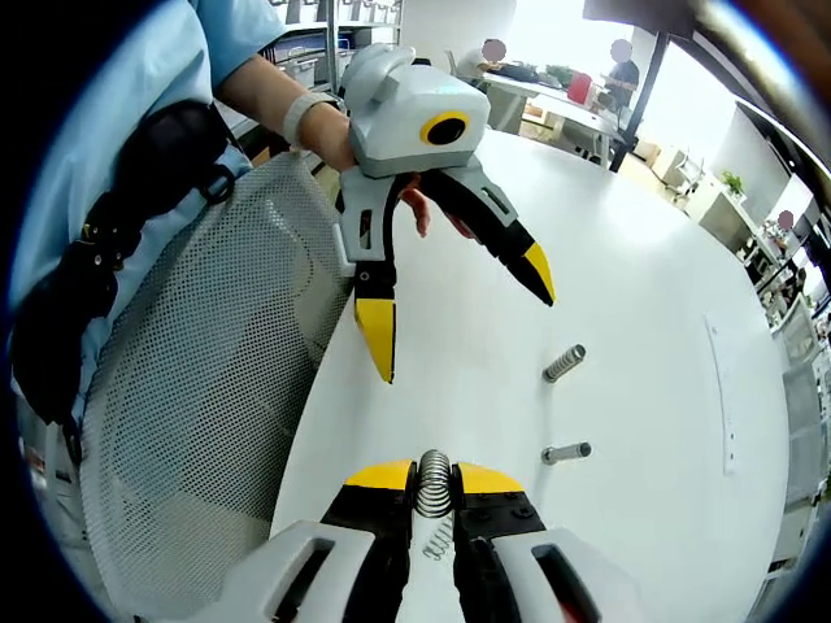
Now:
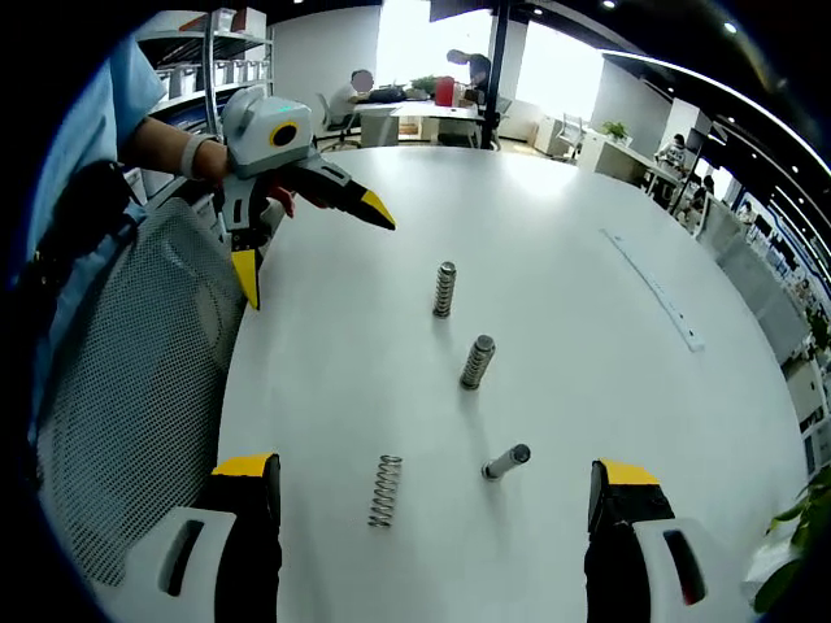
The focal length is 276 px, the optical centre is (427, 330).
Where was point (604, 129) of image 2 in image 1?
[723, 177]
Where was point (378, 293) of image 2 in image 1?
[496, 331]
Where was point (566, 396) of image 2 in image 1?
[616, 490]
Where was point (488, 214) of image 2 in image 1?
[615, 265]
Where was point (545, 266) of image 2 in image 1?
[649, 348]
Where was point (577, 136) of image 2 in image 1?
[695, 175]
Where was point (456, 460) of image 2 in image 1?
hidden
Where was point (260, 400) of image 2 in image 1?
[349, 411]
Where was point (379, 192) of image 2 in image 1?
[513, 196]
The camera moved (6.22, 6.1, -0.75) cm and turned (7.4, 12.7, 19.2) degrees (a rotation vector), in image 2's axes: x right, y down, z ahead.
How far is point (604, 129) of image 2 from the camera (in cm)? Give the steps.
In image 1: (723, 177)
Lens distortion: too large to triangulate
Depth by eye ~ 234.8 cm
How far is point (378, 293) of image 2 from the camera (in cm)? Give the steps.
In image 1: (496, 331)
Lens distortion: small
Corrected for the turn = (496, 331) rotated by (-7.4, -12.7, -19.2) degrees = (437, 354)
Disparity in y = 354 - 293 = 61 px
Pixels from centre = 354 - 330 = 24 px
Depth = (focal length * move down - pixels from centre * move ahead) / disparity = (276 * 6.1 - 24 * (-0.75)) / 61 = (1683.6 - (-18)) / 61 = 1701.6 / 61 = 27.9 cm
